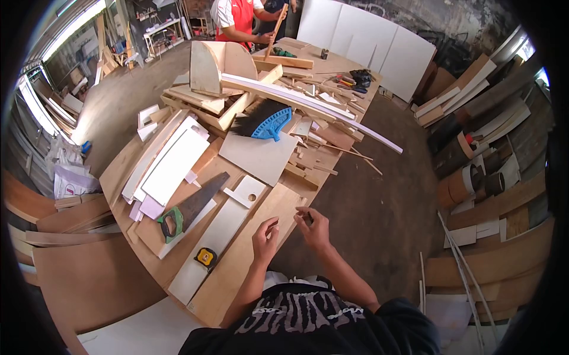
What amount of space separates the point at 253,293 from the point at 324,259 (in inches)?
8.67

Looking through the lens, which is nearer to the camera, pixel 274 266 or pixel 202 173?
pixel 202 173

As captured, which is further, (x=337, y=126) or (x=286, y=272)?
(x=286, y=272)

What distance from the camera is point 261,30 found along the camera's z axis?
8.747 ft

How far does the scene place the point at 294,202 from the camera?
82.2 cm

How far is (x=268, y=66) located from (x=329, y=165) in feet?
2.562

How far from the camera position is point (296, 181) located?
0.874 m

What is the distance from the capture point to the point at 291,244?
4.406 feet

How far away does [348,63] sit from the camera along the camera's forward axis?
1538 mm

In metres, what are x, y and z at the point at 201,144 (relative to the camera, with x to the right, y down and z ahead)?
(-0.420, -0.135, 0.874)

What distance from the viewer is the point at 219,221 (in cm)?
75.4

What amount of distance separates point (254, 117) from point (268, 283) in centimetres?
75.3

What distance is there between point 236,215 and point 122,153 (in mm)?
967

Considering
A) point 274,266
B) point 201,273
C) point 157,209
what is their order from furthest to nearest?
point 274,266
point 157,209
point 201,273

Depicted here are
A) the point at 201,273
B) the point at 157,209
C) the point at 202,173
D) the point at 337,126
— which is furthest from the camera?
the point at 337,126

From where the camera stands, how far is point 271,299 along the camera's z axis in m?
0.417

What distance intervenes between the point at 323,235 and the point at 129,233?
0.917m

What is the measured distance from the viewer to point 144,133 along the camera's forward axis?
843 millimetres

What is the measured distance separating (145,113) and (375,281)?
2151 mm

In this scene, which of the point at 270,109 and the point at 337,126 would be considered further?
the point at 337,126

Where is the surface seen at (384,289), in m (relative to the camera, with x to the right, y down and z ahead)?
(0.893, 1.039, 1.147)

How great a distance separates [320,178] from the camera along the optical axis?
0.866m

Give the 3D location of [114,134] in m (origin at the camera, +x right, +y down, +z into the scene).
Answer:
(-2.833, -0.618, 2.016)
